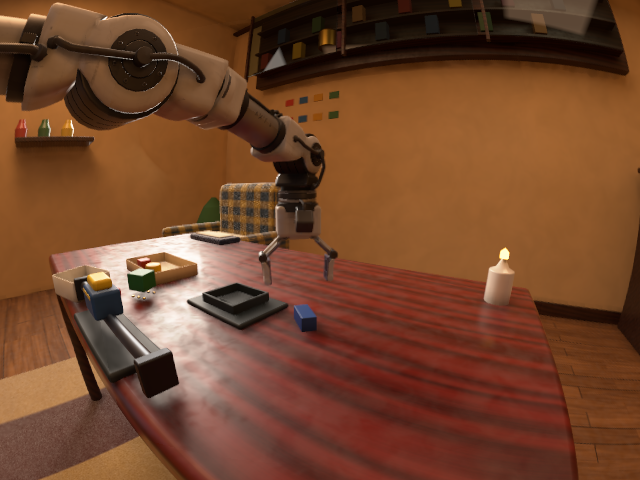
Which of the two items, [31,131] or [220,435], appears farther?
[31,131]

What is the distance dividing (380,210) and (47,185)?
11.988ft

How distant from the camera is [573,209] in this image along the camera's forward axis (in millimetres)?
1870

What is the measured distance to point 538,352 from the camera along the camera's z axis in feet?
1.203

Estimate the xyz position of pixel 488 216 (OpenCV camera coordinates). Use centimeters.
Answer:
(157.2, -21.9, 235.1)

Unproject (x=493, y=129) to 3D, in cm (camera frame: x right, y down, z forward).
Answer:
(161.9, -103.1, 219.7)

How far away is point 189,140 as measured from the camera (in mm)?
3541

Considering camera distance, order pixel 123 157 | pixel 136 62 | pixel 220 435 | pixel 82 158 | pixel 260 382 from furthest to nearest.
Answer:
1. pixel 123 157
2. pixel 82 158
3. pixel 260 382
4. pixel 220 435
5. pixel 136 62

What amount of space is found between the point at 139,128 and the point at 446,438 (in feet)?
12.765

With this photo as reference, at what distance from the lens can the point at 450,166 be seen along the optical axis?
8.161 feet

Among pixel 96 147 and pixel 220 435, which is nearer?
pixel 220 435

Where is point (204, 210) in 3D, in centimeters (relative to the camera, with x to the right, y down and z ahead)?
(-145.0, -37.0, 338.6)

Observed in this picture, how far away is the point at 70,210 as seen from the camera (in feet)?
7.549

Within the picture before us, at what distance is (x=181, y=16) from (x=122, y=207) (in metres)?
2.831

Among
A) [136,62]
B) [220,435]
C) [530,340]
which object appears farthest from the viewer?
[530,340]

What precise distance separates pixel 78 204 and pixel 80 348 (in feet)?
7.669

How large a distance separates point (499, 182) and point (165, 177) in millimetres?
3851

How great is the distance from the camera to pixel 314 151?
0.419m

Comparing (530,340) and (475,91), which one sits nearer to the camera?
(530,340)

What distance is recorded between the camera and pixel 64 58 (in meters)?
0.113

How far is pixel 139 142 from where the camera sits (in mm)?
2918

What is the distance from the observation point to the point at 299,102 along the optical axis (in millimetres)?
3299

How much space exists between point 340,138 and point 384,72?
90.8 cm
